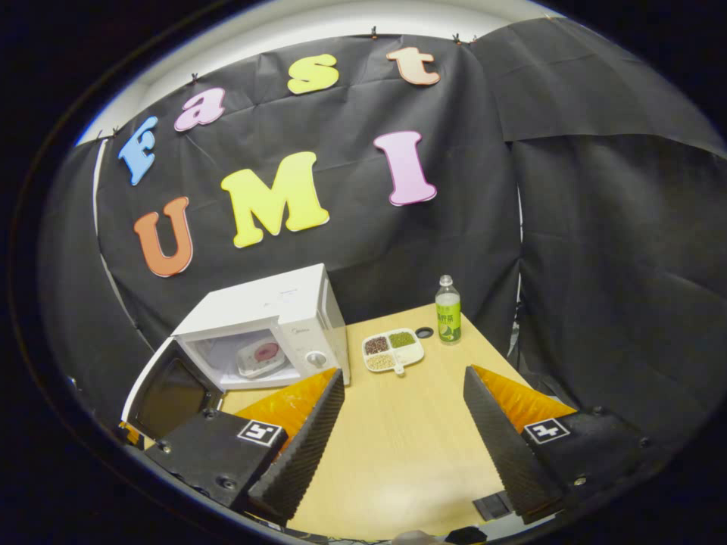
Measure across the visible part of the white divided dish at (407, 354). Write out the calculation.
True span ~ 16.4 cm
Opposite edges: (363, 361), (421, 346)
Span in the image = sqrt((421 - 363)**2 + (361 - 346)**2) = 60 px
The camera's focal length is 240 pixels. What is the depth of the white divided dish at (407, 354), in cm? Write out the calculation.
Distance from the camera = focal length * true span / span in the image = 240 * 16.4 / 60 = 65.6 cm
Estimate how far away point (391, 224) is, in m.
0.82
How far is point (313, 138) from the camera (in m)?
0.66
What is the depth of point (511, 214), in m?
0.89
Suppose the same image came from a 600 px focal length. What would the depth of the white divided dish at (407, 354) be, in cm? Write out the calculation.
Distance from the camera = focal length * true span / span in the image = 600 * 16.4 / 60 = 164.0 cm
